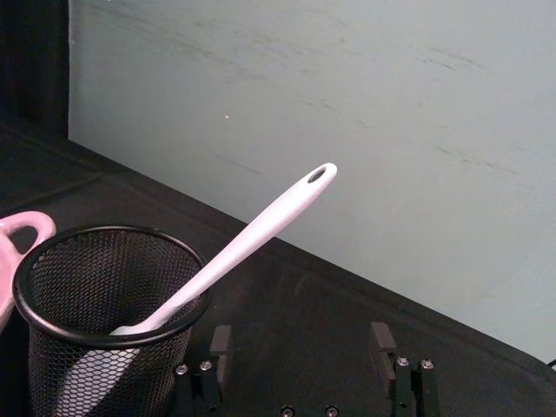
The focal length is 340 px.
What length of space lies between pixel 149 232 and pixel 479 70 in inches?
23.84

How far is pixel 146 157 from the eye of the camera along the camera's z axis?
83.8 cm

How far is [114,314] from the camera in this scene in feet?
0.730

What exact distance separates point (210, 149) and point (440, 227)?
20.29 inches

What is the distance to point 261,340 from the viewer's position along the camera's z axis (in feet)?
0.975

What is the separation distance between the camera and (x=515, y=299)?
68.9 cm

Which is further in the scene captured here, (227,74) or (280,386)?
(227,74)

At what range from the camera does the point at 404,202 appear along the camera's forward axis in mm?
684

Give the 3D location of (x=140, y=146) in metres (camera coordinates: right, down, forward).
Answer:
(-0.335, -0.154, 0.832)

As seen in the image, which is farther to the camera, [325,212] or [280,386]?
[325,212]

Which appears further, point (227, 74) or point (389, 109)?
point (227, 74)

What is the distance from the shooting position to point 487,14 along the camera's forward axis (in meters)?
0.540

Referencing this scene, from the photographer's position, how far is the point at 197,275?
0.180m

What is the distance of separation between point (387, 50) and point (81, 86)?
708 millimetres

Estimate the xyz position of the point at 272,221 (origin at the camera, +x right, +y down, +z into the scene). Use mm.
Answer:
(-2, 6, 168)

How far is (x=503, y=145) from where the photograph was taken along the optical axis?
1.960ft

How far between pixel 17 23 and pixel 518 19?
37.09 inches

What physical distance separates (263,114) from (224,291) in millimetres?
466

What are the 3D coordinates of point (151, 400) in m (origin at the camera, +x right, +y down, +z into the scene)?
(-0.066, 0.101, 0.179)

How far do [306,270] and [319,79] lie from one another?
408 mm

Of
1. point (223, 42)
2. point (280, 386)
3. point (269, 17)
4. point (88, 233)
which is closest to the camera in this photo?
point (88, 233)

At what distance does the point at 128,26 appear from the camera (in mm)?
733

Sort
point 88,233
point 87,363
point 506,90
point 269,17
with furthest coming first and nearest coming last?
1. point 269,17
2. point 506,90
3. point 88,233
4. point 87,363
